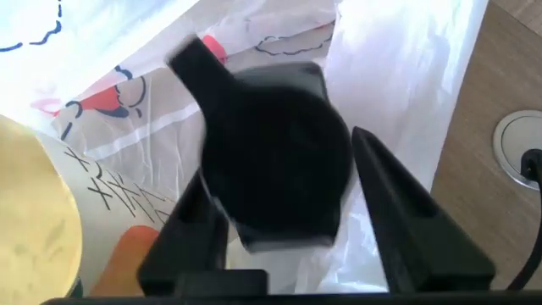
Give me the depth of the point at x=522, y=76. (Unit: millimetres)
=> I'd say 181 mm.
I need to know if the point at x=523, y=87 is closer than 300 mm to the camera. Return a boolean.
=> true
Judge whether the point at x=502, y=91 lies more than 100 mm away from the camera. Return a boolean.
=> true
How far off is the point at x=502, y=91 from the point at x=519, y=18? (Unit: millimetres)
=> It comes to 60 mm.
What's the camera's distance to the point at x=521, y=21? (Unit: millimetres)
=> 193 mm or so.
